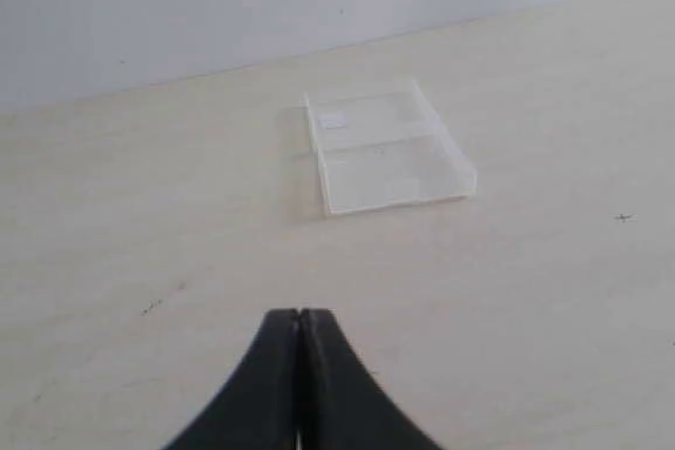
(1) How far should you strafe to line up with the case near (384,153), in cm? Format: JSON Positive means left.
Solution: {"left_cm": -7.2}
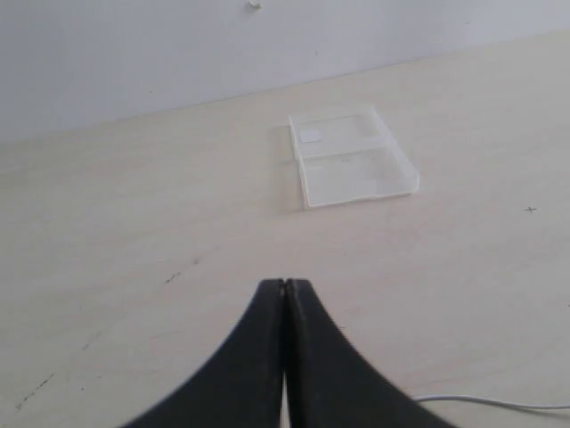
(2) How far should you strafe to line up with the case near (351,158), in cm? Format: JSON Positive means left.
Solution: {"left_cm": -7.5}
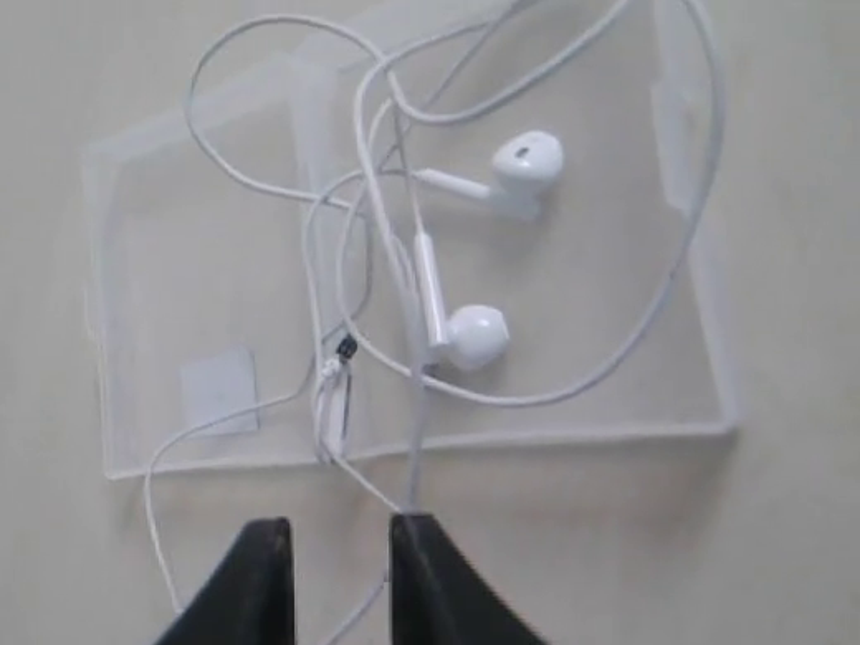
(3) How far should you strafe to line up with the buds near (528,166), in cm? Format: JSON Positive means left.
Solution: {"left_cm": -4.8}
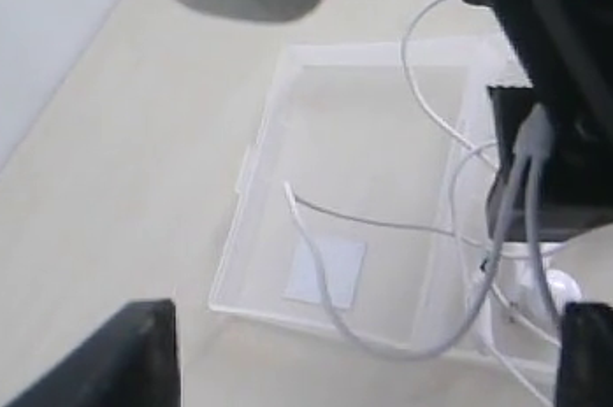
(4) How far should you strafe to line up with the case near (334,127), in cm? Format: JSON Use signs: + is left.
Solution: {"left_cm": 1.4}
